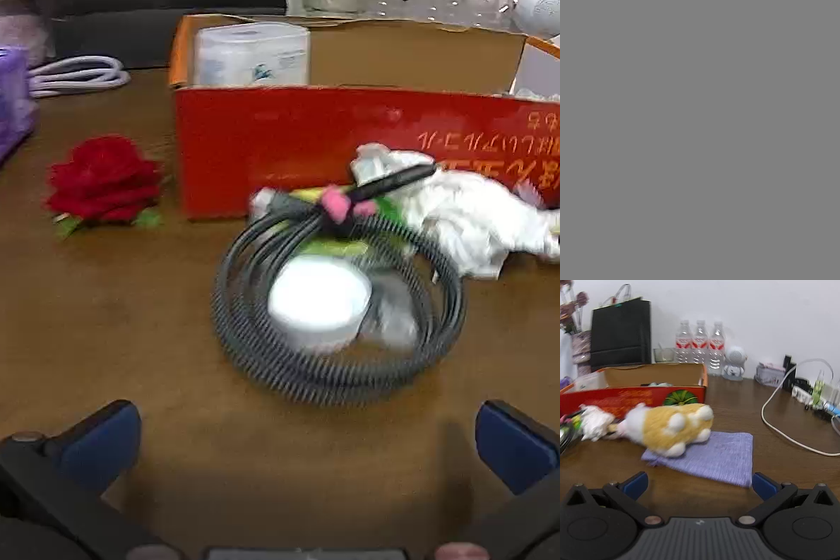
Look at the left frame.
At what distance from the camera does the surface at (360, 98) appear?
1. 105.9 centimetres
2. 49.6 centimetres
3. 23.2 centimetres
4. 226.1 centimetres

3

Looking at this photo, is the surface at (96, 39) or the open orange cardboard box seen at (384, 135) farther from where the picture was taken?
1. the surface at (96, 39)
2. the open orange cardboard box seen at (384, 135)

1

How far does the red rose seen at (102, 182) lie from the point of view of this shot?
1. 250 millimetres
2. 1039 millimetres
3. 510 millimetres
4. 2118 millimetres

1

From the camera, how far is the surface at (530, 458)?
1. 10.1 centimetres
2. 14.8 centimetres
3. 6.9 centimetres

1

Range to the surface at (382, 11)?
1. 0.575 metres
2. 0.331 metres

1

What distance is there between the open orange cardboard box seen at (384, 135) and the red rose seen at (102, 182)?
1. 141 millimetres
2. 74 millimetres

1

